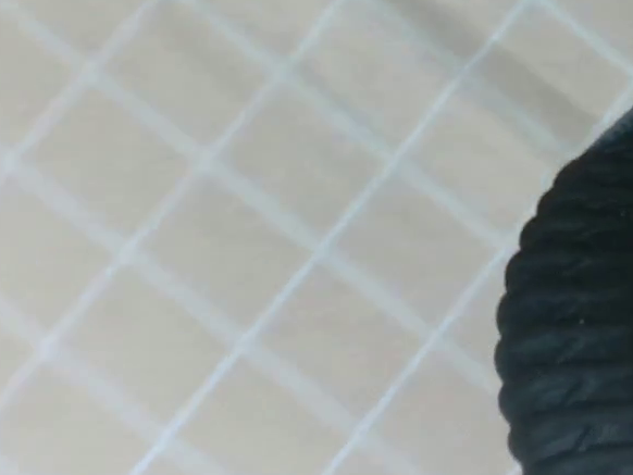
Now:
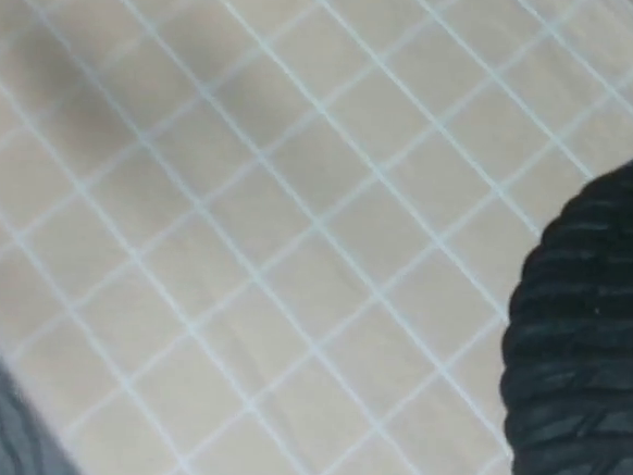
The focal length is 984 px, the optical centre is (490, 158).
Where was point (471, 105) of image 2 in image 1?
[59, 127]
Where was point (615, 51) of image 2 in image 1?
[272, 9]
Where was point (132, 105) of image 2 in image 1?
out of view
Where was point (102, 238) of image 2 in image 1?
out of view
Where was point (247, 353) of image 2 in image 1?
out of view
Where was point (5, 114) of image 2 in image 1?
out of view
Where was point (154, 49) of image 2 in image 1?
out of view
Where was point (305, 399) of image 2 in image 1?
out of view
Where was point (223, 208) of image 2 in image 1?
out of view
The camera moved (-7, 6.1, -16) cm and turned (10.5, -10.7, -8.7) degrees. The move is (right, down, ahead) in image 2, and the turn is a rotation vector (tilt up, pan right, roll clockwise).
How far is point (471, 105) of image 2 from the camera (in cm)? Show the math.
In image 1: (59, 127)
Lens distortion: small
With the camera's turn undone = (59, 127) rotated by (-10.5, 10.7, 8.7) degrees = (257, 256)
Parallax in x = 257 − 471 = -214 px
Pixels from centre = 257 − 490 = -233 px
Depth = (focal length × move right − pixels from centre × move ahead) / parallax = (984 × (-7) − (-233) × (-16)) / (-214) = (-6888 − 3728) / (-214) = -10616 / (-214) = 49.6 cm
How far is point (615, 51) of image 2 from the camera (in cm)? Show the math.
In image 1: (272, 9)
Lens distortion: small
With the camera's turn undone = (272, 9) rotated by (-10.5, 10.7, 8.7) degrees = (471, 175)
Parallax in x = 471 − 615 = -144 px
Pixels from centre = 471 − 490 = -19 px
Depth = (focal length × move right − pixels from centre × move ahead) / parallax = (984 × (-7) − (-19) × (-16)) / (-144) = (-6888 − 304) / (-144) = -7192 / (-144) = 49.9 cm
